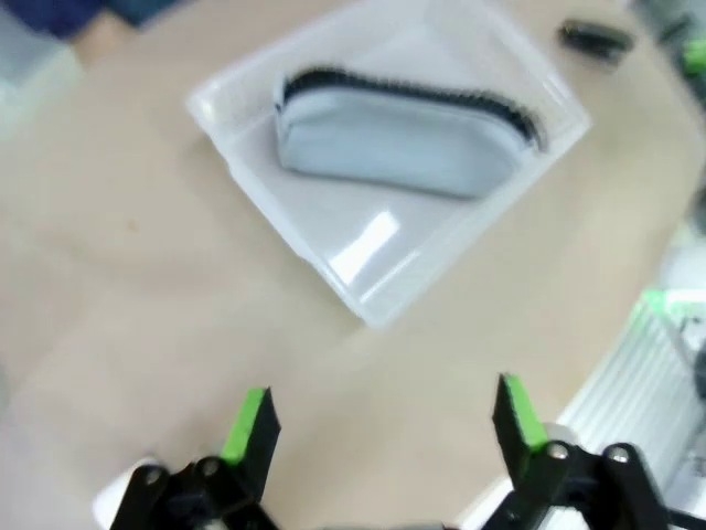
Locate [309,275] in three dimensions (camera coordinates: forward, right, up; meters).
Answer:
(0.340, -0.037, -0.004)

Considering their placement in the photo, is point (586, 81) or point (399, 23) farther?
point (586, 81)

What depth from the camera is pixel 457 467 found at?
1.129 ft

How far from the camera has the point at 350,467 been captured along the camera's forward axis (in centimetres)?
32.4

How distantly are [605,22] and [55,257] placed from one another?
84.9 cm

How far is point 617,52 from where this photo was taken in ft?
1.42

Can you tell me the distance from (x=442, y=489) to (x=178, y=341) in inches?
10.92

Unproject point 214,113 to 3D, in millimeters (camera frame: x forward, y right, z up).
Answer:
(281, -107, 122)

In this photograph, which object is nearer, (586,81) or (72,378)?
(72,378)

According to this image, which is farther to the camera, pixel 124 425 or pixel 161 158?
pixel 161 158

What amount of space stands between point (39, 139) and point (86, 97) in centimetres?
6.5

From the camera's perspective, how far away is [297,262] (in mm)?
339

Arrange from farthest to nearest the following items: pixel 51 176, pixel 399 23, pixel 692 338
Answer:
pixel 692 338 > pixel 399 23 > pixel 51 176

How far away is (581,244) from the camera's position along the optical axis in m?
0.41

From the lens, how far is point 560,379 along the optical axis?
0.38 m

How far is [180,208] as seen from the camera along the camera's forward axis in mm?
323

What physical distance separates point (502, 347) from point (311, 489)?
22.4 centimetres

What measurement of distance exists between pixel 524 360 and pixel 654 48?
2.316 feet

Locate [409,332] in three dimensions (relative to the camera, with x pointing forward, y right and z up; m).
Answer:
(0.352, 0.051, -0.055)

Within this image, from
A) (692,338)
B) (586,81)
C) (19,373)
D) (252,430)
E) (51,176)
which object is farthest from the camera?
(692,338)

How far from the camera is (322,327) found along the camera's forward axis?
0.34 metres

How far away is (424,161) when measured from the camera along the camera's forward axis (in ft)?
1.03

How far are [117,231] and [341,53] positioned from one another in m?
0.26
